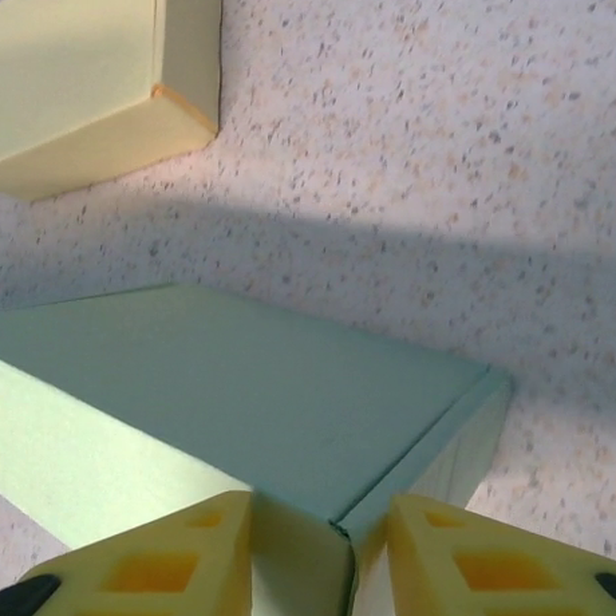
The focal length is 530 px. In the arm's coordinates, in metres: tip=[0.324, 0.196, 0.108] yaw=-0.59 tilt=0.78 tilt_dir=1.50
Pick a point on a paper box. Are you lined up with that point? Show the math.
Paper box: pixel (107, 413)
Where the gripper would land if lowered straight down: (324, 520)
Offset right in the image ≈ -0.049 m
Offset up in the image ≈ 0.020 m
Image right, in the arm's axes = (cos(yaw), sin(yaw)) = (cos(-0.59), sin(-0.59)) = (0.831, -0.556)
Image up, in the arm's axes = (-sin(yaw), cos(yaw)) = (0.556, 0.831)
Move = offset right * image right + offset up * image up = -0.049 * (0.831, -0.556) + 0.020 * (0.556, 0.831) = (-0.030, 0.044) m
Goal = tip + move = (0.324, 0.196) + (-0.030, 0.044) = (0.294, 0.240) m
Distance to move = sqrt((-0.030)^2 + 0.044^2) = 0.053 m
Lined up (within 0.02 m)? 0.053 >= 0.02, so no
